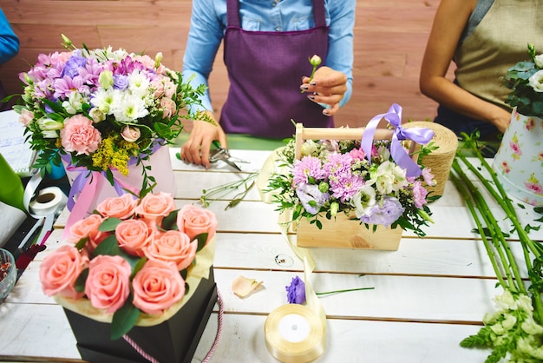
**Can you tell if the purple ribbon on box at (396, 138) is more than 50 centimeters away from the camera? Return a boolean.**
true

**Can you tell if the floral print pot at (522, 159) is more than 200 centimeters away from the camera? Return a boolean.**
false

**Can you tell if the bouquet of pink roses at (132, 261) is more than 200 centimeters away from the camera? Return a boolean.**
false

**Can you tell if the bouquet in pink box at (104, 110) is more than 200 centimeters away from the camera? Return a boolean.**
false

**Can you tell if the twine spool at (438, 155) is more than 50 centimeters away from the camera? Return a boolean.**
true

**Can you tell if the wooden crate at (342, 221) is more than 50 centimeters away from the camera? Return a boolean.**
true

